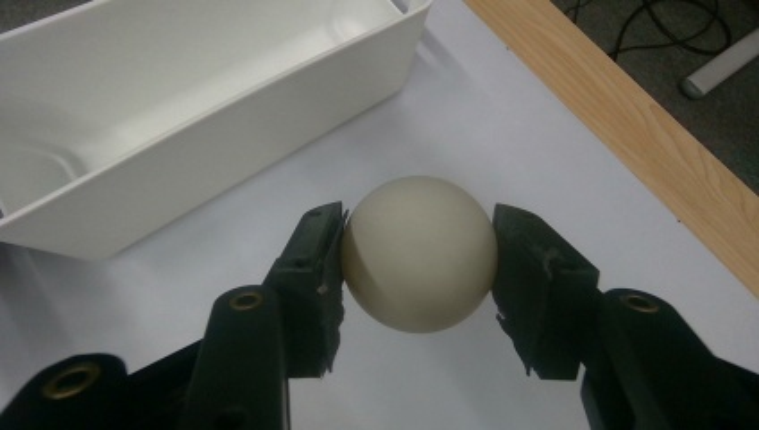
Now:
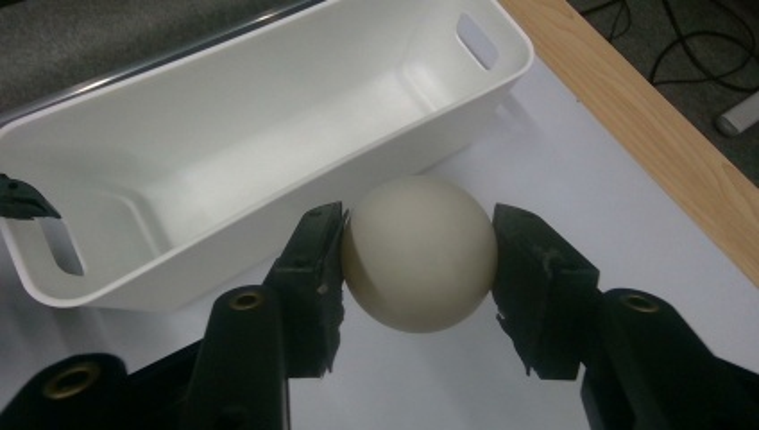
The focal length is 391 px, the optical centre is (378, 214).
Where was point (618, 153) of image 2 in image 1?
[546, 95]
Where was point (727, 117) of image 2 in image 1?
[692, 79]
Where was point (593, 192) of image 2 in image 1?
[521, 133]
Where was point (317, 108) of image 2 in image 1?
[248, 64]
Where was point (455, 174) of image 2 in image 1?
[385, 121]
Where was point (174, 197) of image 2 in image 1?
[108, 155]
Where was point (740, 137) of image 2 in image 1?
[704, 98]
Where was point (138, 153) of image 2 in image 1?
[61, 107]
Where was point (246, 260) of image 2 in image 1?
[173, 205]
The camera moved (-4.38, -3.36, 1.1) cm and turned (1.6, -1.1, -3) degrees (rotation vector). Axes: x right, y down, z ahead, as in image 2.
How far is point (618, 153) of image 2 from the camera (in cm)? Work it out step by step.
Same point in image 1: (546, 95)
Lens distortion: small
With the camera's turn undone = (546, 95) rotated by (-1.6, 1.1, 3) degrees = (559, 115)
Shift in x = 559 - 618 = -59 px
Pixels from centre = 559 - 378 = 181 px
Depth = (focal length · move right - pixels from centre · move ahead) / shift = (391 · (-4.38) - 181 · 1.1) / (-59) = (-1712.58 - 199.1) / (-59) = -1911.68 / (-59) = 32.4 cm
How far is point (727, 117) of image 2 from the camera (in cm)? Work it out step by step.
Same point in image 1: (692, 79)
Lens distortion: small
With the camera's turn undone = (692, 79) rotated by (-1.6, 1.1, 3) degrees = (708, 106)
Shift in x = 708 - 727 = -19 px
Pixels from centre = 708 - 378 = 330 px
Depth = (focal length · move right - pixels from centre · move ahead) / shift = (391 · (-4.38) - 330 · 1.1) / (-19) = (-1712.58 - 363) / (-19) = -2075.58 / (-19) = 109.2 cm
